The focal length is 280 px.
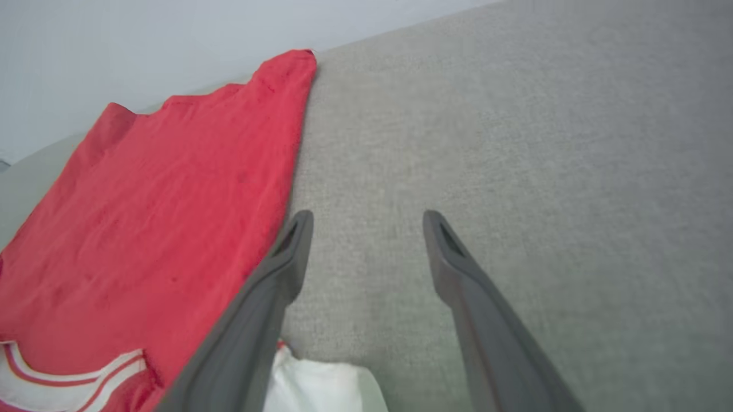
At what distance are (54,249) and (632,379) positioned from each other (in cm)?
41.9

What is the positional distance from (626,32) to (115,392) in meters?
0.44

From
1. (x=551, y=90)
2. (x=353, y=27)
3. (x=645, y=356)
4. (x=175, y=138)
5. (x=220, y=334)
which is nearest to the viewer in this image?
(x=220, y=334)

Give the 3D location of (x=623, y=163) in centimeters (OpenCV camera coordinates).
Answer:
(14.9, -2.3, 15.4)

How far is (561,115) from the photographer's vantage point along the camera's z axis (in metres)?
0.18

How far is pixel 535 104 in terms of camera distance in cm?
19.3

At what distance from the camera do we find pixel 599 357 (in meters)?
0.11

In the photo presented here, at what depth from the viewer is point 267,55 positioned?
19.74 inches

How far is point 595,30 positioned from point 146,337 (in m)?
0.41

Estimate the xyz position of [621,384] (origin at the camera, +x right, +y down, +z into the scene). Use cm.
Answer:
(10.5, 7.4, 10.6)

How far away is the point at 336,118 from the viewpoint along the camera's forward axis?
236mm

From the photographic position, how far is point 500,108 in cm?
19.8

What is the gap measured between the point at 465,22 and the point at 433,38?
0.04 m

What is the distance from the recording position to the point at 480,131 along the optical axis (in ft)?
0.62

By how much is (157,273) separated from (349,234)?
0.460ft

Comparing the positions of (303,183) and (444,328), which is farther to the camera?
(303,183)

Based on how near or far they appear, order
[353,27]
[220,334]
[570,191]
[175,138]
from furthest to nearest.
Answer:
[353,27] → [175,138] → [570,191] → [220,334]

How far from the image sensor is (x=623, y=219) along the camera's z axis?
13.8cm

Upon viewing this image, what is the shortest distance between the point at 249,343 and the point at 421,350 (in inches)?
3.66

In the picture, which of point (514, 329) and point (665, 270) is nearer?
point (514, 329)

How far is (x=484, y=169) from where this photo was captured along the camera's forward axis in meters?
0.17

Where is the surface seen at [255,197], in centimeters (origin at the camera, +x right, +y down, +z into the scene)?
(-8.1, -0.4, 20.4)

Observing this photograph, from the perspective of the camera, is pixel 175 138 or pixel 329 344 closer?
pixel 329 344
